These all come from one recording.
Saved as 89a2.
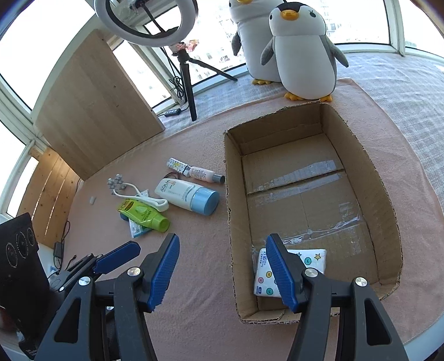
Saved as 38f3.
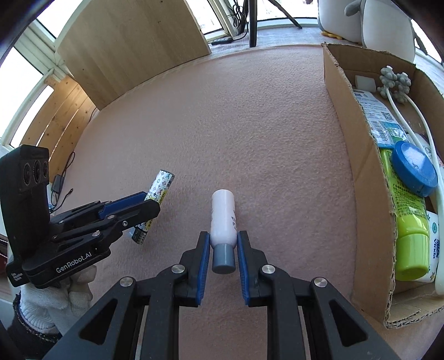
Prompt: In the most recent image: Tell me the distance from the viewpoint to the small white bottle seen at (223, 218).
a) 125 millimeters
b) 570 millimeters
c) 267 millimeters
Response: a) 125 millimeters

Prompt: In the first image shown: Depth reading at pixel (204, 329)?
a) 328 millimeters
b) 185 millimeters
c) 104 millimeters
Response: b) 185 millimeters

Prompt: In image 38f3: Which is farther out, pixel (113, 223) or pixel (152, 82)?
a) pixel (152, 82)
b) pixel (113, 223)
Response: a) pixel (152, 82)

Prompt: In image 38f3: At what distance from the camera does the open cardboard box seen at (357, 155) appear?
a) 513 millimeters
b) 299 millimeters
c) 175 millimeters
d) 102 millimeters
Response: d) 102 millimeters

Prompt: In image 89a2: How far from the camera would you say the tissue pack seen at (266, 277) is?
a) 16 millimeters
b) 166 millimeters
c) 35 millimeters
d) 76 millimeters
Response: b) 166 millimeters

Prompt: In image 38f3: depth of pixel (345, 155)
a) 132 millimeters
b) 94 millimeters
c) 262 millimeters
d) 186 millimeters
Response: a) 132 millimeters

